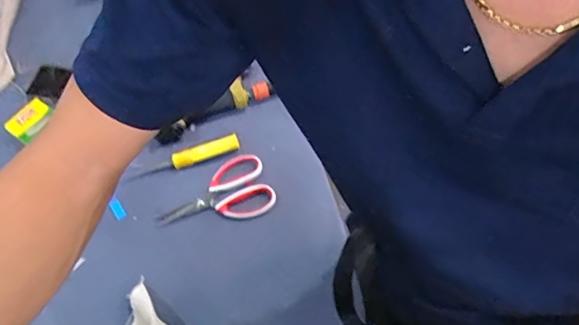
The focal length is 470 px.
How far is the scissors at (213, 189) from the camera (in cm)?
76.4
